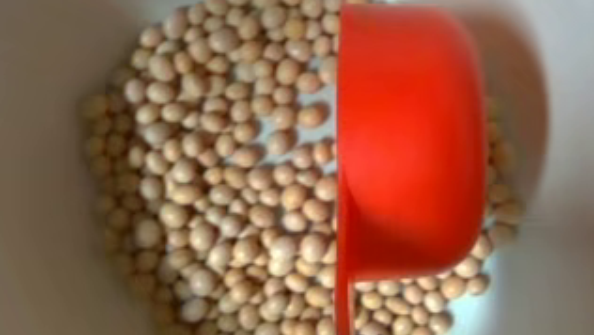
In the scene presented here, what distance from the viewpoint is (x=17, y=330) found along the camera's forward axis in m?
0.143

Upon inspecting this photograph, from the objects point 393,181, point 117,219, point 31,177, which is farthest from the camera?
point 117,219

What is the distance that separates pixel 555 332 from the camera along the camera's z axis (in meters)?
0.149

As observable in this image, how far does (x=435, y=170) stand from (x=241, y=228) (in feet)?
0.256

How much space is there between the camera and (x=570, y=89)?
0.145 m

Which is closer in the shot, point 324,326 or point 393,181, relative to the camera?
point 393,181

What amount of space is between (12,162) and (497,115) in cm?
12.9

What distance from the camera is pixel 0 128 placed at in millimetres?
145

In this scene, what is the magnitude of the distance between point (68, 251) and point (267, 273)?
0.054 m

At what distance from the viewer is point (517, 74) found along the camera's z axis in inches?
6.43

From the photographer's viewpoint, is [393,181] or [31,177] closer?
[393,181]

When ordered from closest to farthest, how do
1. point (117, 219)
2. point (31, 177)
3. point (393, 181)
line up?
1. point (393, 181)
2. point (31, 177)
3. point (117, 219)

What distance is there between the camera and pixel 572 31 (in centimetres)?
13.7

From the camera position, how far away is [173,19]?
0.173 metres

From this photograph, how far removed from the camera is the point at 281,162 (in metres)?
0.177

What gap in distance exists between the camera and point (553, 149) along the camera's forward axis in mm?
160

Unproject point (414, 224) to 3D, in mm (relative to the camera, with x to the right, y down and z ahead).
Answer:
(22, 11, 113)

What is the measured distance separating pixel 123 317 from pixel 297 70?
0.085 metres

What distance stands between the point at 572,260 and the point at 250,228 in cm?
8.8

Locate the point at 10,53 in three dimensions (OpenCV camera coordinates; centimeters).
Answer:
(-6.3, -2.5, 14.1)

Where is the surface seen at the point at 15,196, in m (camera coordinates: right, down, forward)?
(-0.067, 0.007, 0.151)

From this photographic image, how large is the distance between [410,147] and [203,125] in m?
0.080

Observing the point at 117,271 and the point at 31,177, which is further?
the point at 117,271
